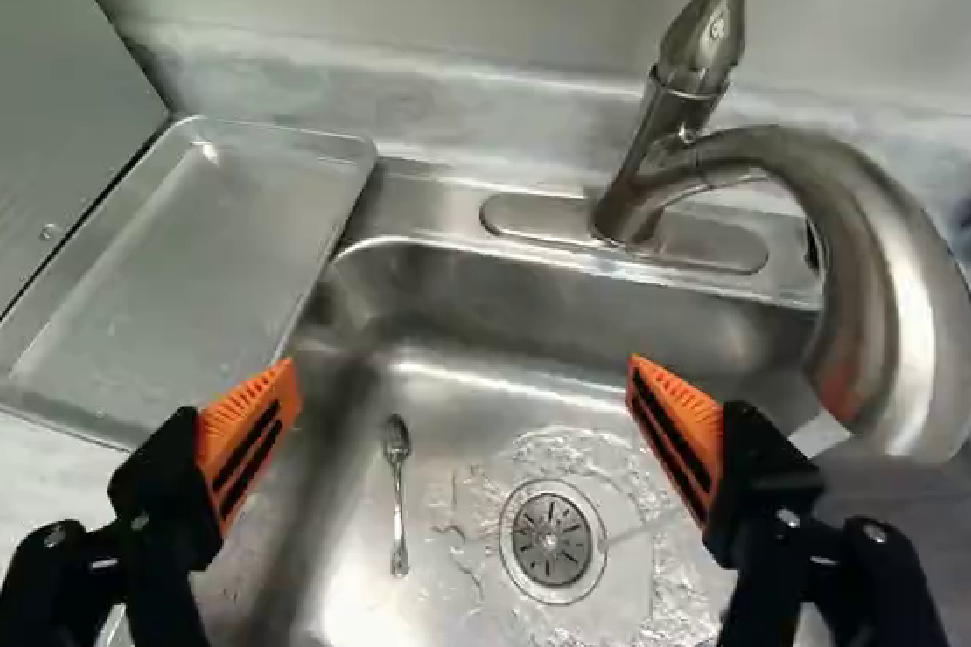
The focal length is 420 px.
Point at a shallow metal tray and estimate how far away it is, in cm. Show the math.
Location: (172, 282)
Edge pixels: (60, 430), (314, 131)
Size in the image = sqrt((314 - 60)^2 + (430 - 131)^2) = 392 px
Physical size: about 32.9 cm
Depth = focal length * physical size / size in the image = 420 * 32.9 / 392 = 35.2 cm
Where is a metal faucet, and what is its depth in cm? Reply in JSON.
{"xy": [896, 299], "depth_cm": 13.7}
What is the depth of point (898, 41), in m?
0.312
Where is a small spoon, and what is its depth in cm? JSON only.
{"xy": [398, 474], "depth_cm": 48.2}
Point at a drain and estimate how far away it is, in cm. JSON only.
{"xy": [553, 539], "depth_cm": 45.4}
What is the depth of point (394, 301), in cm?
46.2
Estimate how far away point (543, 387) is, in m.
0.512
